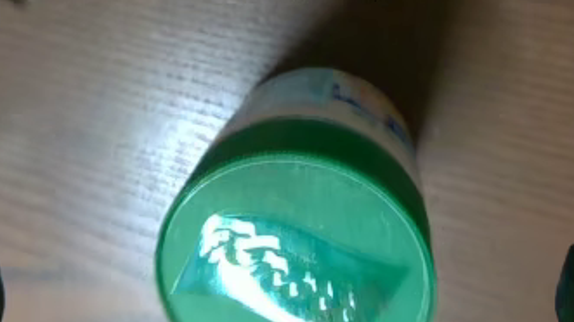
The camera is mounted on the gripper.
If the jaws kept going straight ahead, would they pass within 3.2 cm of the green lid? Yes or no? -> yes
